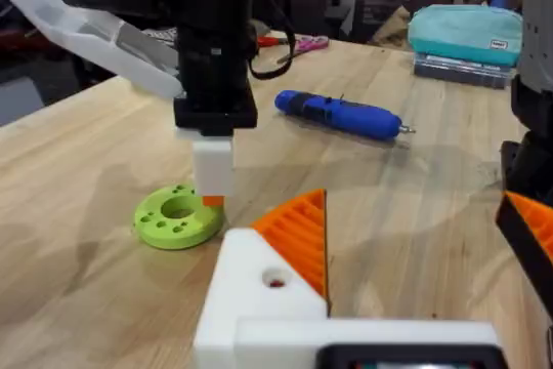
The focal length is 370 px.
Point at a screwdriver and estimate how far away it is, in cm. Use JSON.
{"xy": [360, 119], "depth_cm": 54.9}
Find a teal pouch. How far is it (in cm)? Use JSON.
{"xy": [469, 32], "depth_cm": 73.8}
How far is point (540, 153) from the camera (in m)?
0.417
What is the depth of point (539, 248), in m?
0.169
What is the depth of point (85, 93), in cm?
64.7
